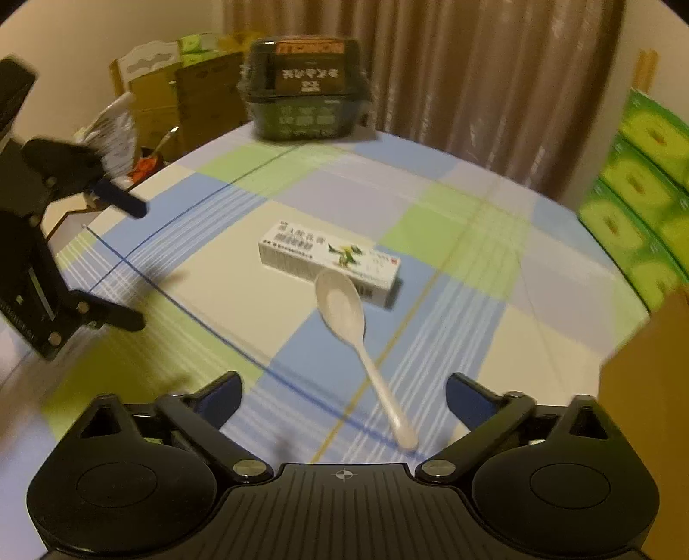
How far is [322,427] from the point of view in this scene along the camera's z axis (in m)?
0.208

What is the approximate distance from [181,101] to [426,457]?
3.722ft

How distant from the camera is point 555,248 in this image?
352 mm

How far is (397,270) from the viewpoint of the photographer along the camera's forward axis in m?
0.270

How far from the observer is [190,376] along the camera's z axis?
0.223 m

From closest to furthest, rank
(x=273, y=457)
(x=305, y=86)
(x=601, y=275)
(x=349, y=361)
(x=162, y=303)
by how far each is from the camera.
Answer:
1. (x=273, y=457)
2. (x=349, y=361)
3. (x=162, y=303)
4. (x=601, y=275)
5. (x=305, y=86)

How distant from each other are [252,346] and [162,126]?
1043 millimetres

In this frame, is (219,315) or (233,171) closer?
(219,315)

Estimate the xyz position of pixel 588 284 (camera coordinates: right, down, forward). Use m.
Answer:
(0.305, -0.018, 0.315)

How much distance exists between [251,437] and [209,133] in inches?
46.11

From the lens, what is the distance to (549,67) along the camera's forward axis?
76.0 cm

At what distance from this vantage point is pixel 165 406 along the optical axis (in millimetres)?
74

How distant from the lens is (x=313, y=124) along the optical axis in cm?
45.3

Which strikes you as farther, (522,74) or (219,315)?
(522,74)

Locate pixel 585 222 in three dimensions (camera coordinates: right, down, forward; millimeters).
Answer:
(377, -119, 388)

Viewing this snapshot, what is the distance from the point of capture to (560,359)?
247 mm

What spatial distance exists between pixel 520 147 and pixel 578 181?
0.290 meters

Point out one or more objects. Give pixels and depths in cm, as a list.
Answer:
- white plastic spoon [357,336]: 25.3 cm
- white rectangular carton [329,262]: 27.0 cm
